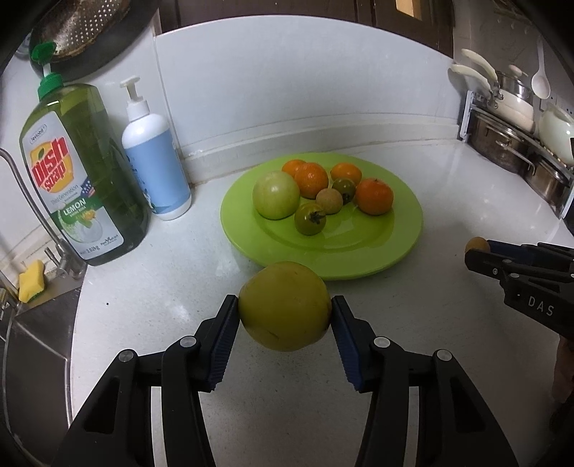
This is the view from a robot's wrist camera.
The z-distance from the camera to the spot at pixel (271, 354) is 5.5 in.
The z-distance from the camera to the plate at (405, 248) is 6.7 in.
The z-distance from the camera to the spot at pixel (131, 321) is 6.3 in.
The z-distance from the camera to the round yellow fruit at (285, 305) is 3.9 in.
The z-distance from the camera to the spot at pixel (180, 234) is 9.4 in.
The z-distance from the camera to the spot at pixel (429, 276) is 6.7 in.
